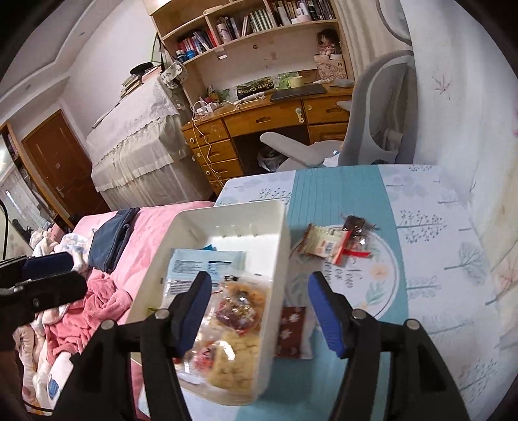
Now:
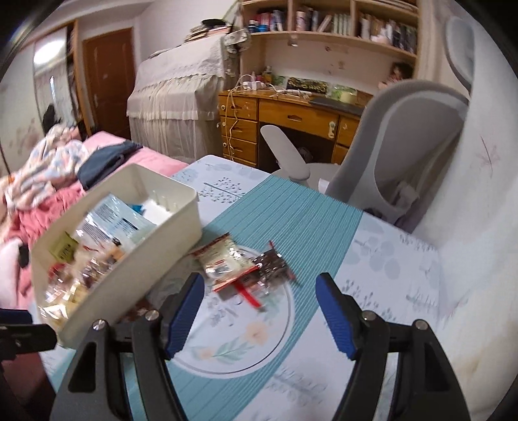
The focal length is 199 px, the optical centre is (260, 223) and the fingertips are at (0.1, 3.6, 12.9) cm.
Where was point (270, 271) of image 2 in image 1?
[360, 229]
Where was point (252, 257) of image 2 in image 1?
[340, 228]
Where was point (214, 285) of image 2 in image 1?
[332, 260]
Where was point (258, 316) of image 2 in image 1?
[372, 261]
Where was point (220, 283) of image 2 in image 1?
[335, 256]
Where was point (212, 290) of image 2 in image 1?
[332, 264]
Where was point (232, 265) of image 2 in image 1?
[334, 240]
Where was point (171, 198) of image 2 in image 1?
[244, 222]
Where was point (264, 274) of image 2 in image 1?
[356, 234]
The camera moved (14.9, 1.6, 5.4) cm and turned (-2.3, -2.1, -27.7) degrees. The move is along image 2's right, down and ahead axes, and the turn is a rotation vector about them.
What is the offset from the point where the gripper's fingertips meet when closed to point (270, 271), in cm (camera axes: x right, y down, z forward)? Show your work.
In image 1: (360, 229)
Lens distortion: too large to triangulate
Depth by eye ~ 25.4 cm
Right of the camera ~ 1.3 cm
Down from the camera ~ 6.4 cm
From the fingertips = (right, down, depth) - fingertips = (1.3, 6.4, 25.4) - (0.1, 3.6, 12.9) = (1.2, 2.8, 12.5) cm
Would the fingertips close on that exact spot? no
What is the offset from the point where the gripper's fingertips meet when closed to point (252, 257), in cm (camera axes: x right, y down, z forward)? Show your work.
In image 1: (340, 228)
Lens distortion: small
Corrected for the turn = (340, 228) rotated by (2.3, 2.1, 27.7) degrees = (338, 259)
Shift in x = 338 - 252 = 86 px
Pixels from centre = 338 - 260 = 78 px
Depth = (focal length * move right - pixels from centre * move ahead) / shift = (199 * 14.9 - 78 * 5.4) / 86 = (2965.1 - 421.2) / 86 = 2543.9 / 86 = 29.6 cm
Right of the camera = (x - centre x) * depth / focal length = (252 - 260) * 29.6 / 199 = -1.2 cm
Down from the camera = (y - centre y) * depth / focal length = (257 - 223) * 29.6 / 199 = 5.1 cm
From the fingertips = (right, down, depth) - fingertips = (-1.2, 5.1, 29.6) - (0.1, 3.6, 12.9) = (-1.3, 1.5, 16.7) cm
Would the fingertips close on that exact spot? no
